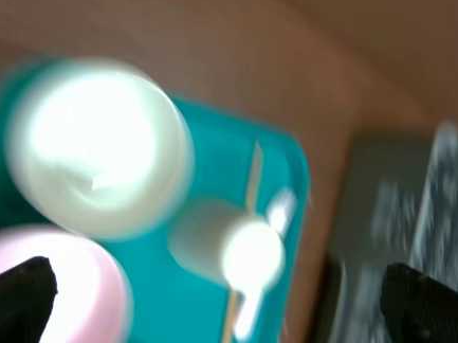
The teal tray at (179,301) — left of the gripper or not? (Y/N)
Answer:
Y
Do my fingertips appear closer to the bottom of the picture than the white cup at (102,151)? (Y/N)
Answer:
Y.
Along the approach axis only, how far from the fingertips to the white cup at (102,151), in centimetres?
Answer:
Approx. 17.4 cm.
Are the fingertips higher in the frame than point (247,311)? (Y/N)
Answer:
Y.
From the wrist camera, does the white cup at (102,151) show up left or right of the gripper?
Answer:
Left, as far as I can tell.
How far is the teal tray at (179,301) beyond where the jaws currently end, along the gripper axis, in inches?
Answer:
6.1 in or so.
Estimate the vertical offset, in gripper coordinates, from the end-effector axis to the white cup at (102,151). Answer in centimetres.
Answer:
Move 4.7 cm down.
